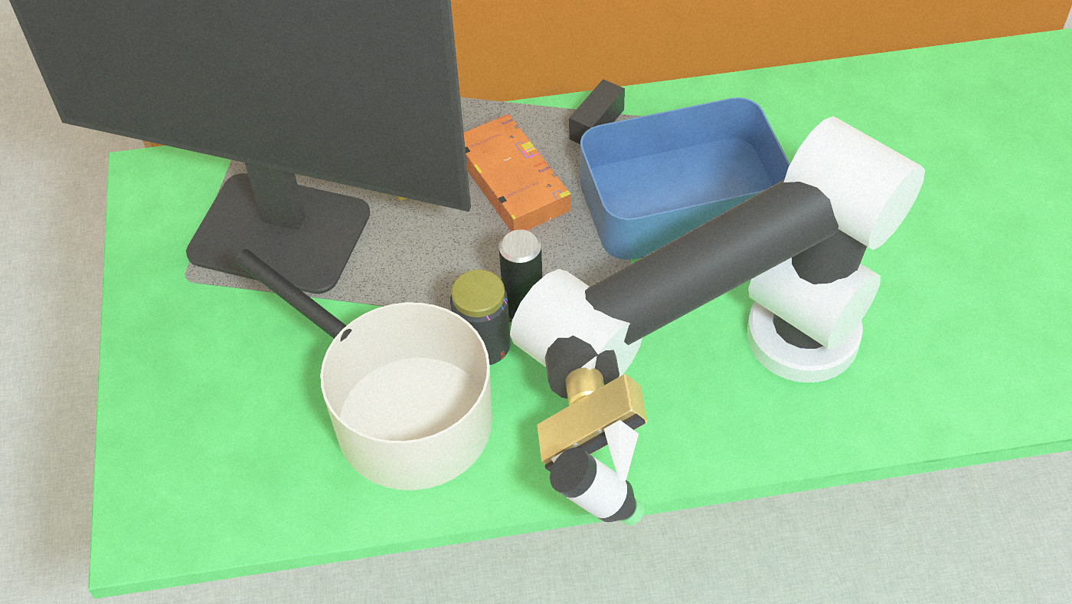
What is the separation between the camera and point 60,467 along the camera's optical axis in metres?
2.561

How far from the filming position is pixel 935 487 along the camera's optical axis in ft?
8.161

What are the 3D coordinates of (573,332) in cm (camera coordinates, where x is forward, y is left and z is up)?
(157.8, -4.3, -3.5)

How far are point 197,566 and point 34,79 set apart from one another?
196.8 centimetres

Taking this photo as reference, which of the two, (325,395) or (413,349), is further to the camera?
(413,349)

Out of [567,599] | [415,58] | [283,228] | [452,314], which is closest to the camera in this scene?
[415,58]

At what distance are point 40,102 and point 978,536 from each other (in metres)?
2.244

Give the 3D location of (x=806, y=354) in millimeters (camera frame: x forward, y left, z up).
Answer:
(1702, -339, -66)

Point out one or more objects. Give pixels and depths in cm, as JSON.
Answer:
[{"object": "block", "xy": [597, 109], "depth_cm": 195.1}, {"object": "can", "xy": [519, 265], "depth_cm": 168.3}]

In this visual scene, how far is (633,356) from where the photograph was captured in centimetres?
165.2

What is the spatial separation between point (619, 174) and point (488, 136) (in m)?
0.195

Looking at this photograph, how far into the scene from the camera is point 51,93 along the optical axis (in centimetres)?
178.1

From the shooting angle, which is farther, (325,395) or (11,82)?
(11,82)

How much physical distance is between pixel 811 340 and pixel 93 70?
0.962m

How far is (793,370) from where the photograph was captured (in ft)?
5.572

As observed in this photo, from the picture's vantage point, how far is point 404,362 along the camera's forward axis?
174.8cm

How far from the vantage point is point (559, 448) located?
1.530 m

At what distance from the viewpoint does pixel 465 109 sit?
2019 mm
